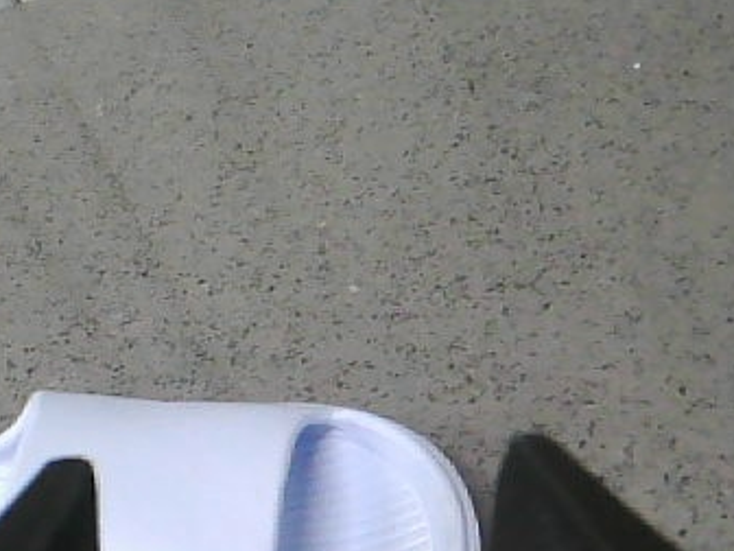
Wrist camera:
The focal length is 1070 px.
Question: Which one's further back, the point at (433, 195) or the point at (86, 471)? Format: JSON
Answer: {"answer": "point at (433, 195)"}

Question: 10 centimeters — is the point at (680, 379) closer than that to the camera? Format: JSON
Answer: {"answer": false}

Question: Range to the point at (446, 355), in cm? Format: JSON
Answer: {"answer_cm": 35.6}

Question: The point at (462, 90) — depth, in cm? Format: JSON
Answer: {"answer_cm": 45.2}

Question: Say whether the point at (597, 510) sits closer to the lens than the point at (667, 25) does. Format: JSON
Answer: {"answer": true}

